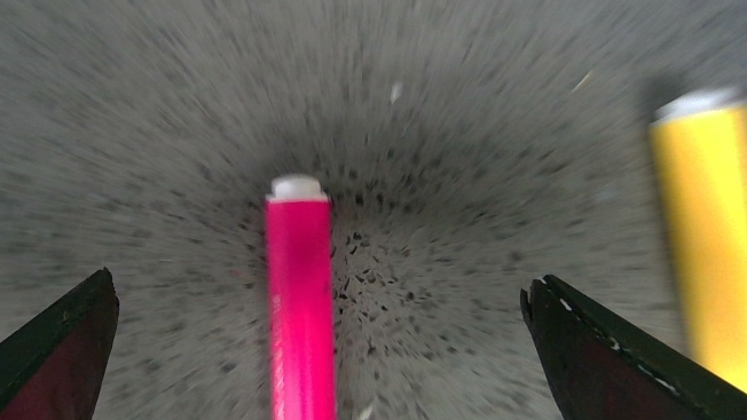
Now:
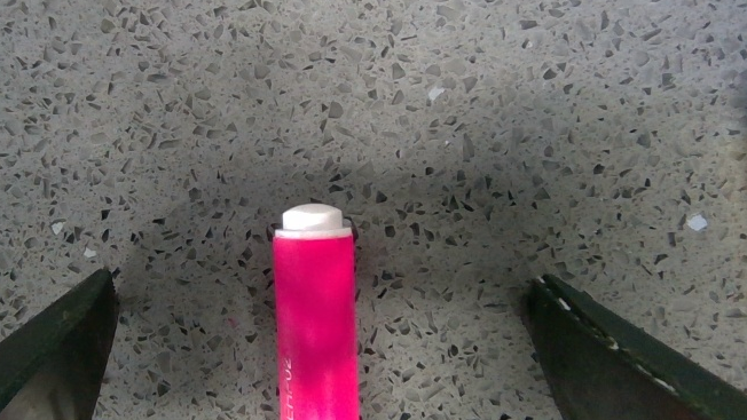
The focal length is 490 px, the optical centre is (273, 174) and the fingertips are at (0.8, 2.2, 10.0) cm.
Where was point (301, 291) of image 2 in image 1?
[287, 243]
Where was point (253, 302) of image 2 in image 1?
[252, 257]
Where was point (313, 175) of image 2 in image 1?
[300, 158]
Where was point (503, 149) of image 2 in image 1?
[449, 137]
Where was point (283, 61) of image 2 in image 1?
[277, 69]
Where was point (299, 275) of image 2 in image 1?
[285, 230]
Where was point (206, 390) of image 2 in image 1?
[215, 327]
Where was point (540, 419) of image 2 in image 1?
[479, 351]
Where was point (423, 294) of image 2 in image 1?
[386, 251]
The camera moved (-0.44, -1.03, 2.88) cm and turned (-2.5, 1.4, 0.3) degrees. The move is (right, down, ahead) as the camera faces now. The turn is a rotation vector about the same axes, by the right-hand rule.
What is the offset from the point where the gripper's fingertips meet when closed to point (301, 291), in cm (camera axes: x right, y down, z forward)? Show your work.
Match in image 1: (287, 243)
Lens distortion: small
Corrected for the turn = (287, 243) rotated by (2.5, -1.4, -0.3) degrees = (275, 221)
Disparity in y = 221 − 291 = -70 px
Pixels from centre = 221 − 174 = 47 px
Depth = (focal length × move down − pixels from centre × move ahead) / disparity = (490 × (-1.03) − 47 × 2.88) / (-70) = (-504.7 − 135.36) / (-70) = -640.06 / (-70) = 9.1 cm
Right of the camera = (x − centre x) × depth / focal length = (301 − 273) × 9.1 / 490 = 0.5 cm
Down from the camera = (y − centre y) × depth / focal length = (291 − 174) × 9.1 / 490 = 2.2 cm
From the fingertips = (right, down, depth) − fingertips = (0.5, 2.2, 9.1) − (0.8, 2.2, 10.0) = (-0.3, 0.0, -0.9) cm
Between the fingers? yes
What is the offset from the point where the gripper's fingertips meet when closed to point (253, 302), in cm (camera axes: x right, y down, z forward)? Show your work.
Match in image 1: (252, 257)
Lens distortion: small
Corrected for the turn = (252, 257) rotated by (2.5, -1.4, -0.3) degrees = (241, 235)
Disparity in y = 235 − 302 = -67 px
Pixels from centre = 235 − 174 = 61 px
Depth = (focal length × move down − pixels from centre × move ahead) / disparity = (490 × (-1.03) − 61 × 2.88) / (-67) = (-504.7 − 175.68) / (-67) = -680.38 / (-67) = 10.2 cm
Right of the camera = (x − centre x) × depth / focal length = (253 − 273) × 10.2 / 490 = -0.4 cm
Down from the camera = (y − centre y) × depth / focal length = (302 − 174) × 10.2 / 490 = 2.7 cm
From the fingertips = (right, down, depth) − fingertips = (-0.4, 2.7, 10.2) − (0.8, 2.2, 10.0) = (-1.2, 0.5, 0.2) cm
Between the fingers? yes
